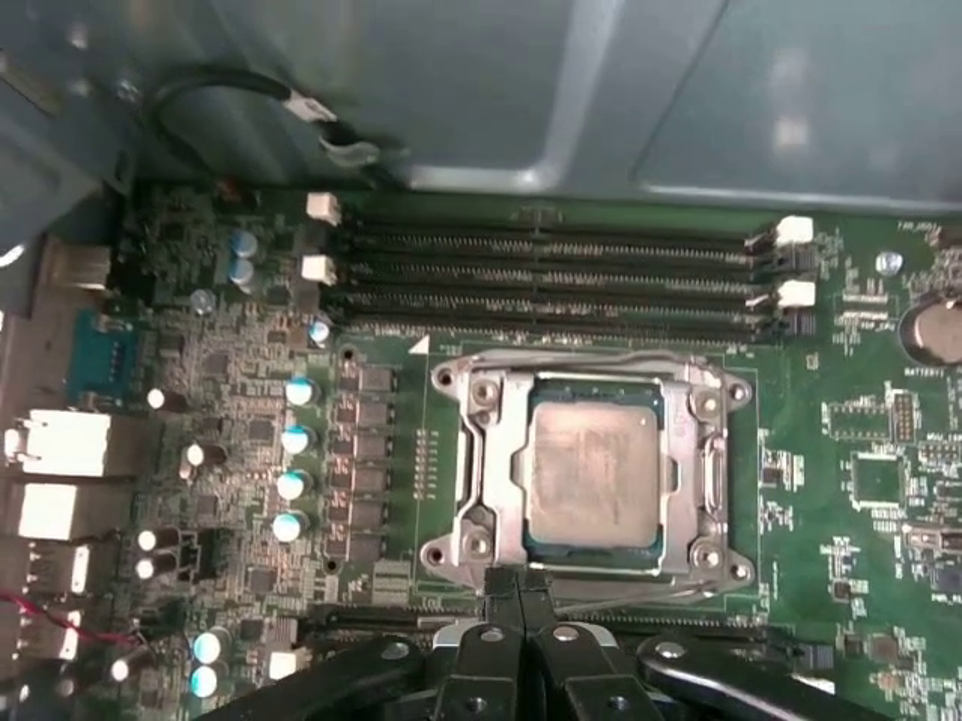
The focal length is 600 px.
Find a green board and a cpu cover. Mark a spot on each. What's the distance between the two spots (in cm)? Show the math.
Green board: at (857, 482), depth ≈ 18.8 cm
Cpu cover: at (710, 466), depth ≈ 18.2 cm
Gap across the image ≈ 5.0 cm
Depth gap = 18.8 − 18.2 = 0.6 cm
Total distance = √(gap across the image² + depth gap²) = √(5.0² + 0.6²) = 5.0 cm
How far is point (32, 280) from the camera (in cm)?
16.4
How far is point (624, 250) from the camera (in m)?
0.198
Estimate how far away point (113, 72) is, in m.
0.144
